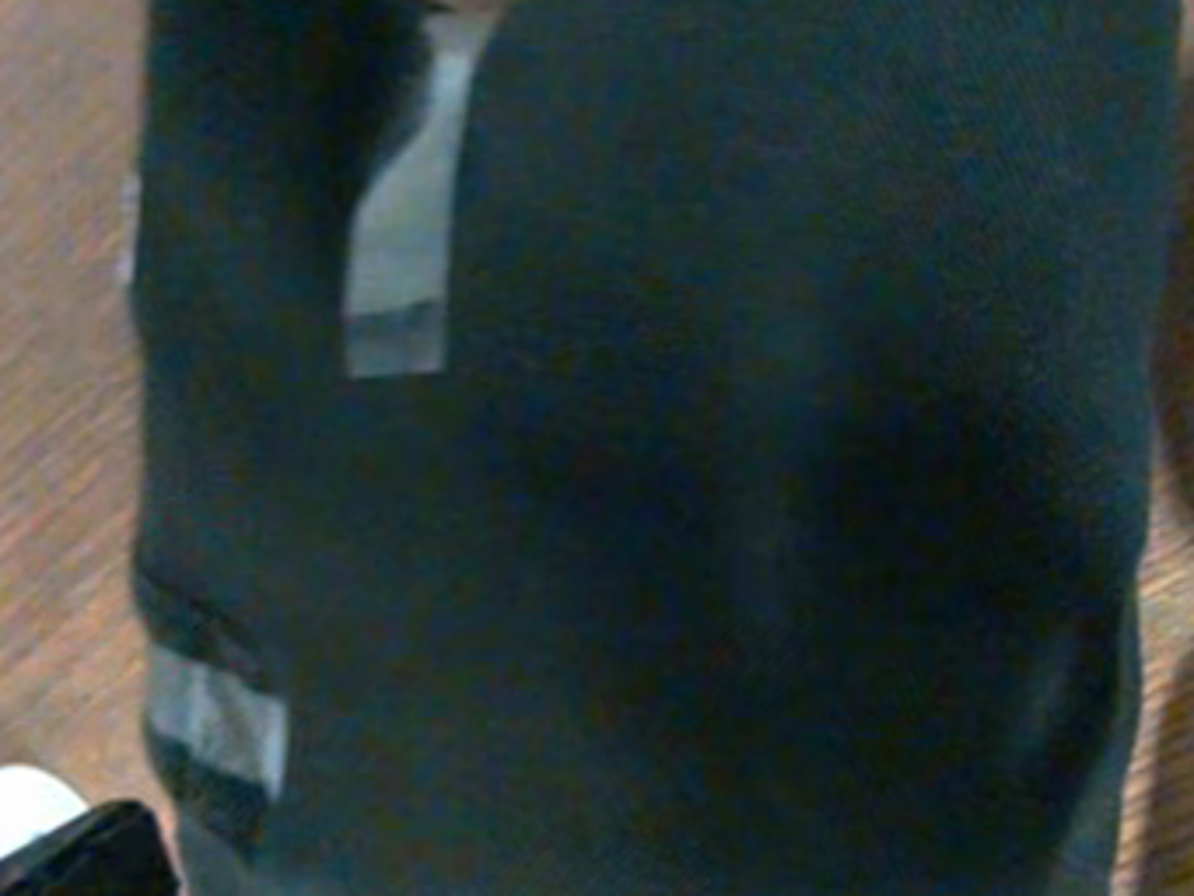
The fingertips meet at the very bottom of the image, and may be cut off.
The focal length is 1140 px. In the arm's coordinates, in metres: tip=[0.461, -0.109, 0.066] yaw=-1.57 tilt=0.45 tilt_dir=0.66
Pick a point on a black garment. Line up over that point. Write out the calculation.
Black garment: at (660, 586)
Where the gripper would land: (773, 754)
Offset right in the picture ≈ -0.013 m
Offset up in the picture ≈ 0.018 m
Picture right, in the arm's axes = (cos(yaw), sin(yaw)) = (cos(-1.57), sin(-1.57)) = (0.001, -1.000)
Picture up, in the arm's axes = (-sin(yaw), cos(yaw)) = (1.000, 0.001)
Move = offset right × picture right + offset up × picture up = -0.013 × (0.001, -1.000) + 0.018 × (1.000, 0.001) = (0.018, 0.013) m
Goal = tip + move = (0.461, -0.109) + (0.018, 0.013) = (0.479, -0.096) m
Length of the move = √(0.018² + 0.013²) = 0.022 m
Lined up before the move (within 0.02 m)? 0.022 ≥ 0.02, so no
